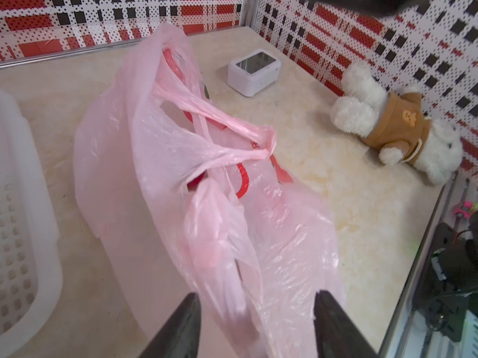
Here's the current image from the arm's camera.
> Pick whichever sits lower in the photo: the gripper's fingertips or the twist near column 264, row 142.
The gripper's fingertips.
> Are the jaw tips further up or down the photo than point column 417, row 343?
Up.
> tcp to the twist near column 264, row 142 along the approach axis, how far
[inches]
Roughly 6.1 in.
